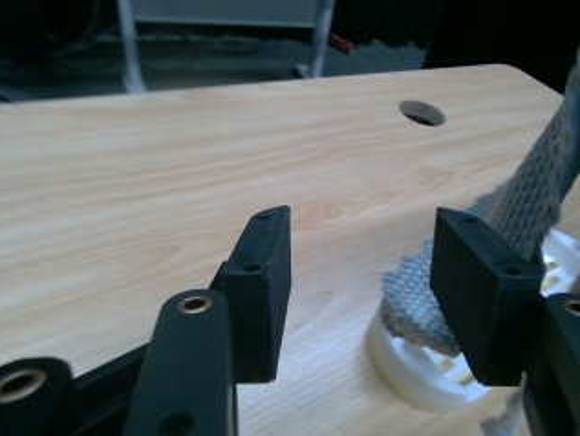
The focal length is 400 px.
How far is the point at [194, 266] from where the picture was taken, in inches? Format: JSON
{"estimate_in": 9}
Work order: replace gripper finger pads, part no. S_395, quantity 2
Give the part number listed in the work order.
S_395
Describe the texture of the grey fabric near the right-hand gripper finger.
It has a bumpy, waffle-like woven texture.
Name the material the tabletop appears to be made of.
Wood or wood laminate
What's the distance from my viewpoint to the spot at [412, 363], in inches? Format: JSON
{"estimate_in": 7}
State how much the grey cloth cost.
Can't tell from the photo
